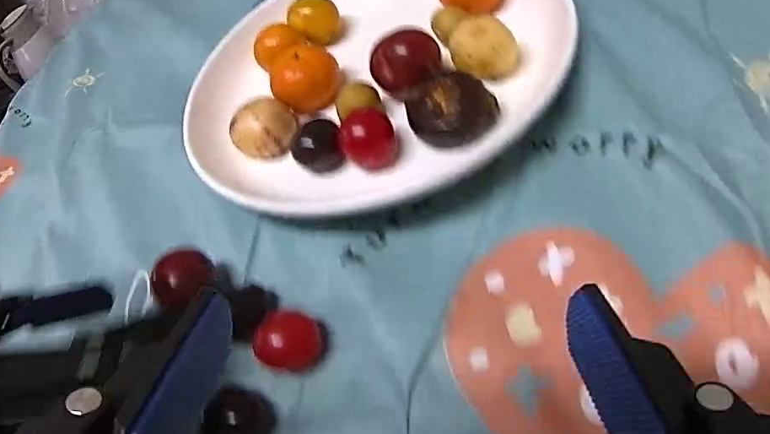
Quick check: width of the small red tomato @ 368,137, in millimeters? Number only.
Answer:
28
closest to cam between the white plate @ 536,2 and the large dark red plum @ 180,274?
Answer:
large dark red plum
